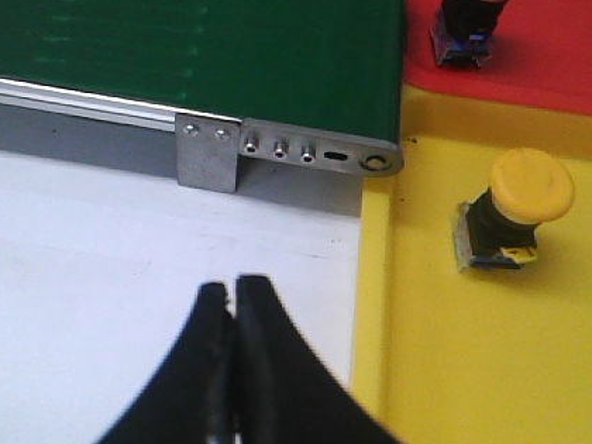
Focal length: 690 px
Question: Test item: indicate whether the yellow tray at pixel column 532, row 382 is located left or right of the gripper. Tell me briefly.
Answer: Right, I think.

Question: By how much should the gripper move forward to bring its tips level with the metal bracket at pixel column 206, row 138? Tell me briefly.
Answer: 23.4 cm in the pointing direction.

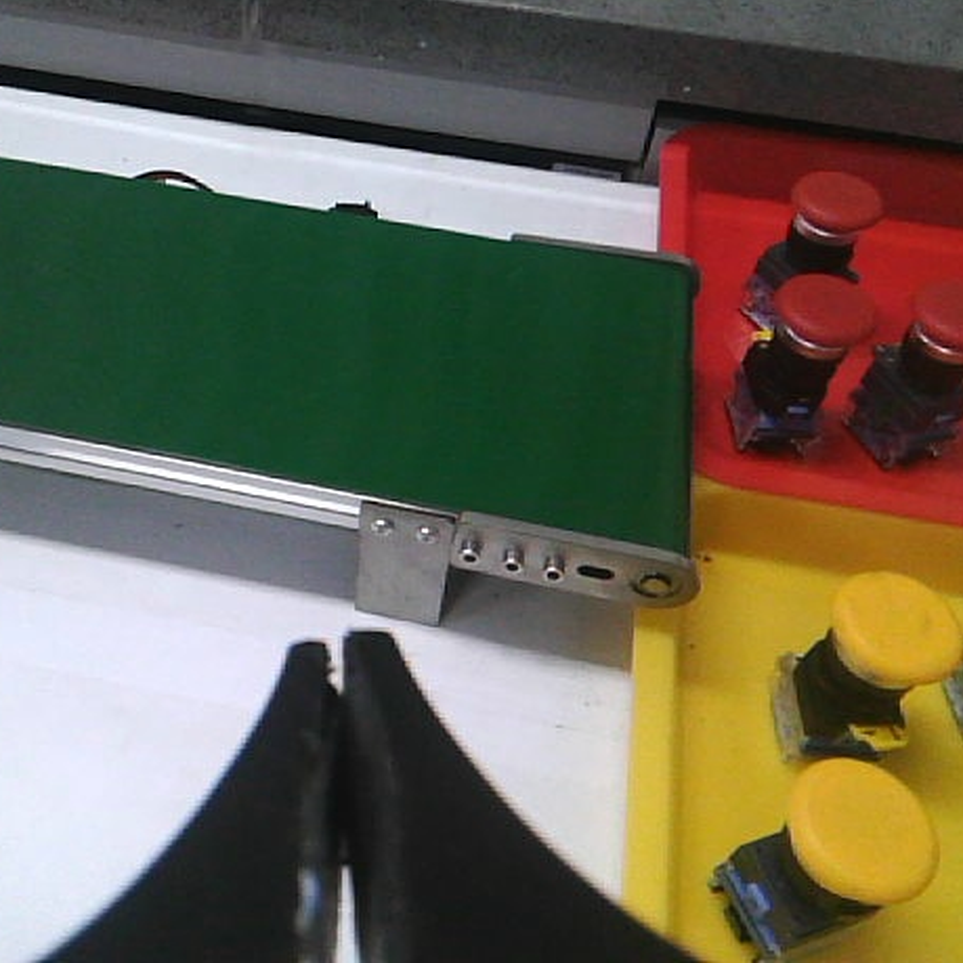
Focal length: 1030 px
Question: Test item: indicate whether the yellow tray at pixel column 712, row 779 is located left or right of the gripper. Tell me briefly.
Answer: Right, I think.

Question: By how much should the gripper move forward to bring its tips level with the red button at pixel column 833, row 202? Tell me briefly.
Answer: 35.6 cm in the pointing direction.

